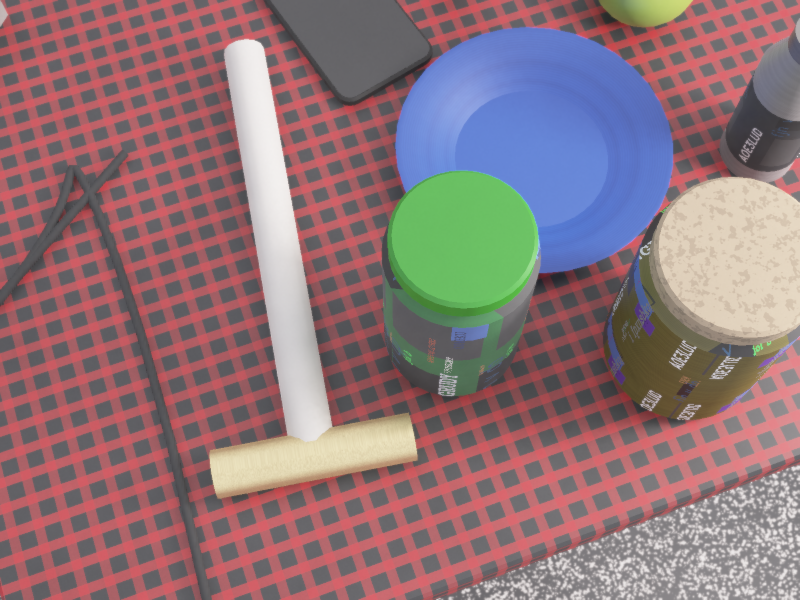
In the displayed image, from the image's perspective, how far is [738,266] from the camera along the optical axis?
0.56m

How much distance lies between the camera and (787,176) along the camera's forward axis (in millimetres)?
729

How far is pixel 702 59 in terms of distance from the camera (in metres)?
0.76

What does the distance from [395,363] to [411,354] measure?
0.04 meters

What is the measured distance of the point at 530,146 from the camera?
732 millimetres

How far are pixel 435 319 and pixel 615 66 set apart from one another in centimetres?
25.6

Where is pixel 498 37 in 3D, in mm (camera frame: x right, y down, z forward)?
(61, -163, 743)

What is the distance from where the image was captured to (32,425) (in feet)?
2.21

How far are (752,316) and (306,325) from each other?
0.25m

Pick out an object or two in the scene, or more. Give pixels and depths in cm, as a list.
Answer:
- jar (707, 299): 55.4 cm

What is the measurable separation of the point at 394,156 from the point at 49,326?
0.23 metres

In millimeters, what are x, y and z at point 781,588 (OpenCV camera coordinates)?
(456, 345, 1424)

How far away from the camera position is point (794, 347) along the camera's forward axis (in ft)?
2.26

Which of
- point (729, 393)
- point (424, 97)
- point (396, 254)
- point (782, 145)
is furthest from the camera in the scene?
point (424, 97)

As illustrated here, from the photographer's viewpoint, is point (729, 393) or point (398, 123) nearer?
point (729, 393)

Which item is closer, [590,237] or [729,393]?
[729,393]

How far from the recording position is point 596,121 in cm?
73.8

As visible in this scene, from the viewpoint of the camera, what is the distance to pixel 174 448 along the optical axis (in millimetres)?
662
